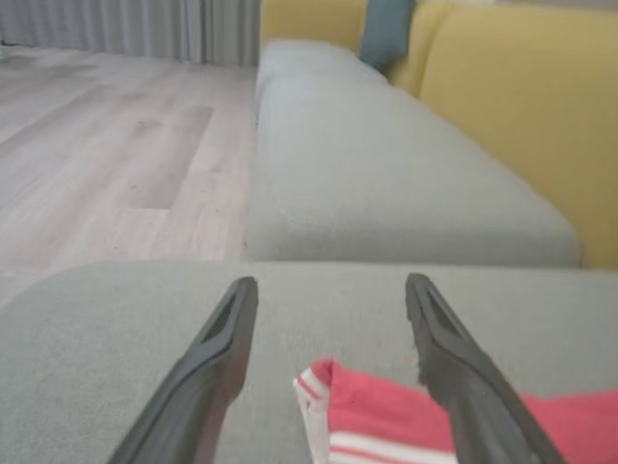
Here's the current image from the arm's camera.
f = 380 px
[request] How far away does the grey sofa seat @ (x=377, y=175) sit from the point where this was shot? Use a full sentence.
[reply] The estimated depth of the grey sofa seat @ (x=377, y=175) from the camera is 26.4 inches.
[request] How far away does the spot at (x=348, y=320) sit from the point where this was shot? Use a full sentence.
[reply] The estimated depth of the spot at (x=348, y=320) from the camera is 13.3 inches.
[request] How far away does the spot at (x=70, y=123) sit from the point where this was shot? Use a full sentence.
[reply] The estimated depth of the spot at (x=70, y=123) from the camera is 70.6 inches.
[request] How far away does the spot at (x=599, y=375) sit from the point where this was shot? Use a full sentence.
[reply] The estimated depth of the spot at (x=599, y=375) from the camera is 11.6 inches.
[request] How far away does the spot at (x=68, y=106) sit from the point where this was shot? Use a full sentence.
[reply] The estimated depth of the spot at (x=68, y=106) from the camera is 78.1 inches.
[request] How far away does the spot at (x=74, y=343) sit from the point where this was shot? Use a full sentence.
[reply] The estimated depth of the spot at (x=74, y=343) from the camera is 11.9 inches.
